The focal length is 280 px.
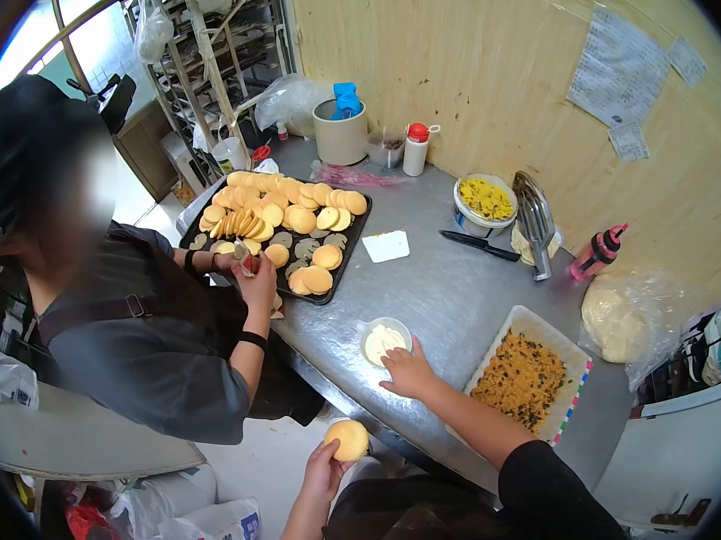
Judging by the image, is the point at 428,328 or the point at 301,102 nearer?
the point at 428,328

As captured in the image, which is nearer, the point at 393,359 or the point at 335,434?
the point at 335,434

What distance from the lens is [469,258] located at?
781 millimetres

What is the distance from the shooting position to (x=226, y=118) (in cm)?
86.2

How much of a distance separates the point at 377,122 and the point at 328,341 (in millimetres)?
810

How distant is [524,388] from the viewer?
55.9 centimetres

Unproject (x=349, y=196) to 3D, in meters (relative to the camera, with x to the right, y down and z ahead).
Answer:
(-0.034, -0.229, 0.847)

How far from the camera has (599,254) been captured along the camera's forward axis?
0.583m

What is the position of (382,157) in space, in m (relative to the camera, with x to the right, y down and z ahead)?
(0.080, -0.415, 0.961)

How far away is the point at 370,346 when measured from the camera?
634 mm

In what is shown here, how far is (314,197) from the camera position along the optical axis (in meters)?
0.852

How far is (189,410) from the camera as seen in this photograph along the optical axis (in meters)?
0.297

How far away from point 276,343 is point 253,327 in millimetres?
201

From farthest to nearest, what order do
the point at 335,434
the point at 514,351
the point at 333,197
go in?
the point at 333,197 → the point at 514,351 → the point at 335,434

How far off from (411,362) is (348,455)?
0.229 metres

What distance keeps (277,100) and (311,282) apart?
706 mm

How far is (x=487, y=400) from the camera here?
56.4 centimetres

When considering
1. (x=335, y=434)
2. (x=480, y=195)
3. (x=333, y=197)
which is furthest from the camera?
(x=333, y=197)

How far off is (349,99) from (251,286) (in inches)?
27.59

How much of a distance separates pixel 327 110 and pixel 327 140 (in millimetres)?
136

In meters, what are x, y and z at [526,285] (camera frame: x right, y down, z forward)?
(0.498, 0.048, 0.730)

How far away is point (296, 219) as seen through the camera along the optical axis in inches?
32.36

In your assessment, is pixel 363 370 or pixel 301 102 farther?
pixel 301 102
